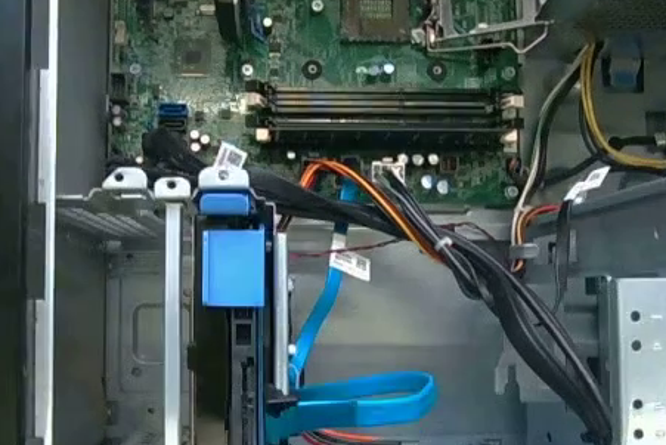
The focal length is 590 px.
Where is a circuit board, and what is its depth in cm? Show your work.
Position in the image: (334, 5)
Opposite edges: (111, 52), (519, 61)
Size in pixels = √((519 - 111)² + (61 - 52)²) = 408 px
Actual size ≈ 24.5 cm
Distance = focal length × actual size / size in pixels = 590 × 24.5 / 408 = 35.4 cm
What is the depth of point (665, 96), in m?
0.36
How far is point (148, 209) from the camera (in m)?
0.23
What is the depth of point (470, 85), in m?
0.35
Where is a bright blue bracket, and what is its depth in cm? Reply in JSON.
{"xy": [414, 391], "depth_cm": 21.8}
